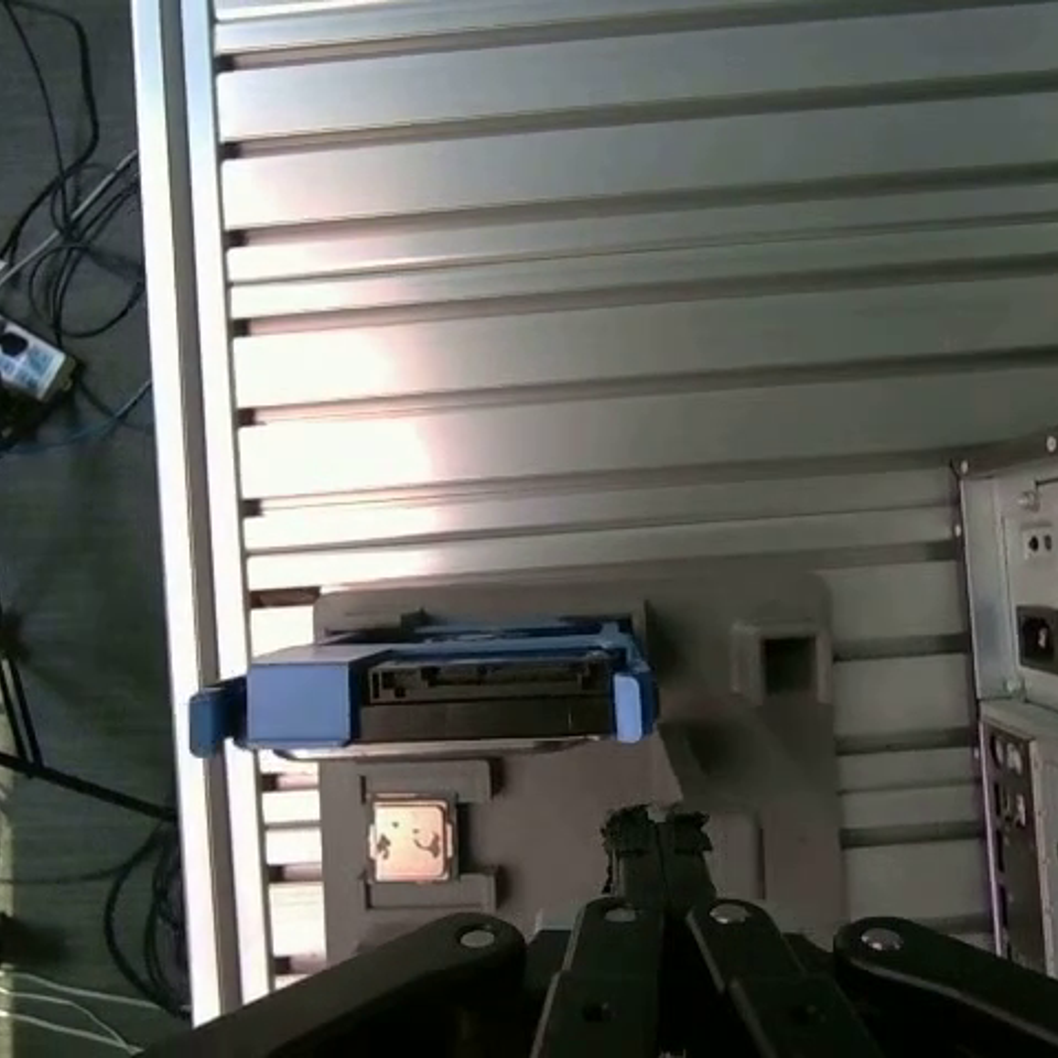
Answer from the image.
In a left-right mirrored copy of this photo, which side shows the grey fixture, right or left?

left

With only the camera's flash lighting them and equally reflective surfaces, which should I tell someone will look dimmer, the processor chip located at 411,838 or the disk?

the processor chip

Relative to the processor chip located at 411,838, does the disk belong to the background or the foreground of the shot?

the foreground

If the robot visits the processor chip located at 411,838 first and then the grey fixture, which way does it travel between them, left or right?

right

